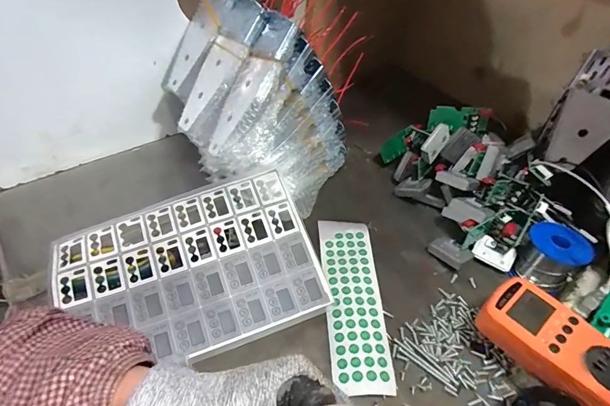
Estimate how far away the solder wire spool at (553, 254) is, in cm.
43.0
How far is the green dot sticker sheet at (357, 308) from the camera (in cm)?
40.6
